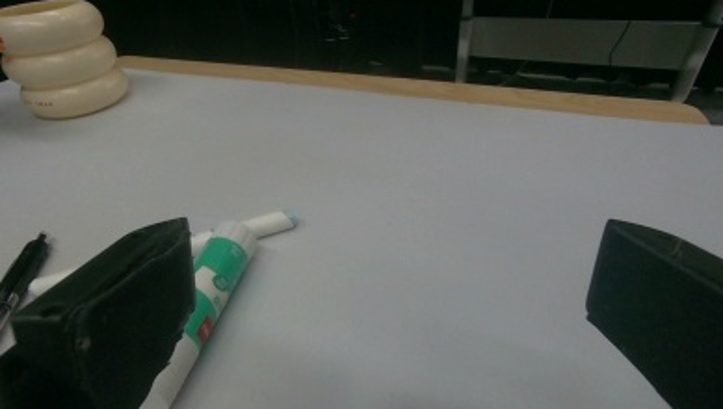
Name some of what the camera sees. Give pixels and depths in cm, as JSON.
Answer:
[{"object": "cup", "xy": [56, 60], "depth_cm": 37.9}, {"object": "tube", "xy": [220, 287], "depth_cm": 19.0}, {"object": "pen", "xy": [6, 290], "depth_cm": 20.9}]

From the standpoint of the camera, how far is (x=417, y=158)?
309mm

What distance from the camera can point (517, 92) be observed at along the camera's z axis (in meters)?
0.443

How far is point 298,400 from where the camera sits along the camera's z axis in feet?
0.535

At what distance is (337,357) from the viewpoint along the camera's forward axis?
178 mm

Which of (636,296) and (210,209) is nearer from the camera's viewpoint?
(636,296)

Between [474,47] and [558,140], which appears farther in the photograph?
[474,47]

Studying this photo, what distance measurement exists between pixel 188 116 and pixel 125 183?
0.389ft

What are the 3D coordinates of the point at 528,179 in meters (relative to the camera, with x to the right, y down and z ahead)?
(0.114, -0.017, 0.280)

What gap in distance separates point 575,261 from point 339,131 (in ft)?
0.695

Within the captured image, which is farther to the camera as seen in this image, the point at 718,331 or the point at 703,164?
the point at 703,164

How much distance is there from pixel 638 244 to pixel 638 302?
11 millimetres

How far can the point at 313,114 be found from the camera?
0.384 meters

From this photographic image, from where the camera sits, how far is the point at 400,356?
0.582 ft

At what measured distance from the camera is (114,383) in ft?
0.194

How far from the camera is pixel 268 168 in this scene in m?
0.310

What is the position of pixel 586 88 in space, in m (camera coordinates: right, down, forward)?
(0.999, -0.517, 1.829)

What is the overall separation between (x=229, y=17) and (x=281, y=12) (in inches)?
7.37
